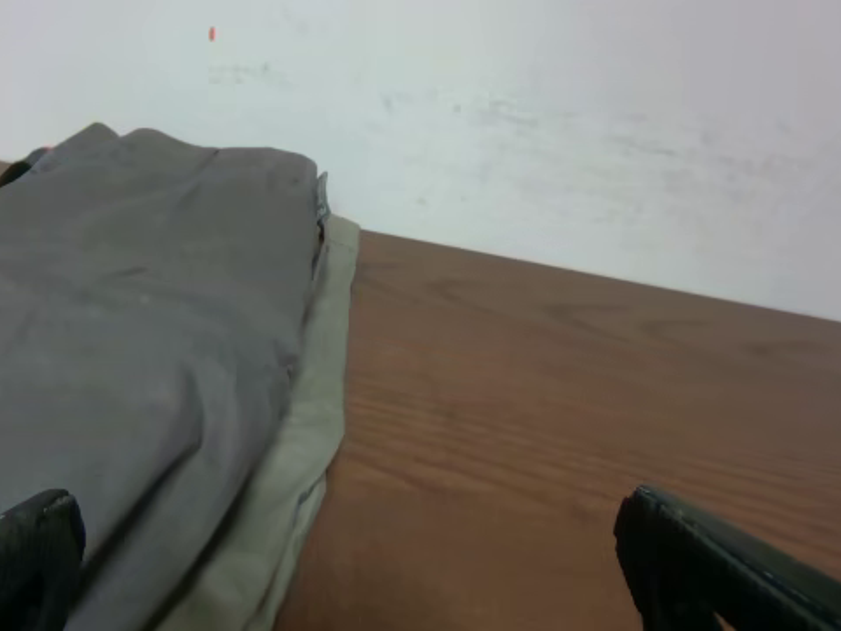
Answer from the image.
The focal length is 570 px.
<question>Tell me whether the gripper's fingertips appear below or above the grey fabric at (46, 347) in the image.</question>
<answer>below</answer>
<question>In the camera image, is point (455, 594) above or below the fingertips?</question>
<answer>below</answer>
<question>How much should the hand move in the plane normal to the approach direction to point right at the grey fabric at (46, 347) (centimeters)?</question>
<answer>left by 13.5 cm / down by 5.0 cm</answer>
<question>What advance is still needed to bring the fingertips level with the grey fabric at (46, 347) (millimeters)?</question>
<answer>about 146 mm</answer>
